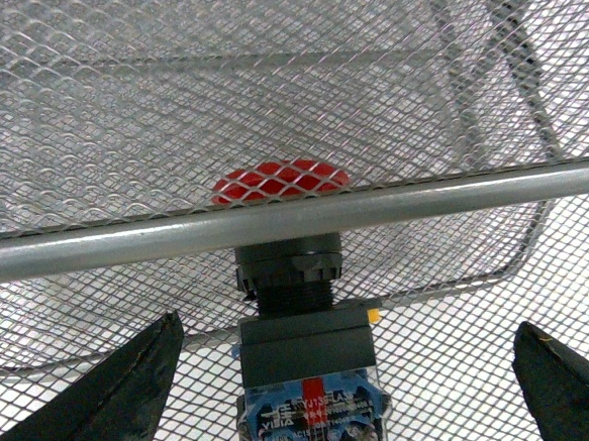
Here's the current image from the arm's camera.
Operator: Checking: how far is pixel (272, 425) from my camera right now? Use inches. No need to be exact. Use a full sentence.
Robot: Relative to the camera, pixel (272, 425) sits at a depth of 3 in.
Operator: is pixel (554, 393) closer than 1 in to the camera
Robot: no
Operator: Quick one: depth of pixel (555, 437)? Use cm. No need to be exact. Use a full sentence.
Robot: Pixel (555, 437) has a depth from the camera of 8 cm.
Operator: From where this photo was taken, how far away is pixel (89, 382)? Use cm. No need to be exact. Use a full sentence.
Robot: Pixel (89, 382) sits 7 cm from the camera.
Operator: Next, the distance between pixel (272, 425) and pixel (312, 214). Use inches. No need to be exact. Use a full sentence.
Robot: The estimated distance from pixel (312, 214) to pixel (272, 425) is 2 in.
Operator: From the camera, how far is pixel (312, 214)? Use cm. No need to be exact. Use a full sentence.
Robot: Measured from the camera, pixel (312, 214) is 9 cm away.
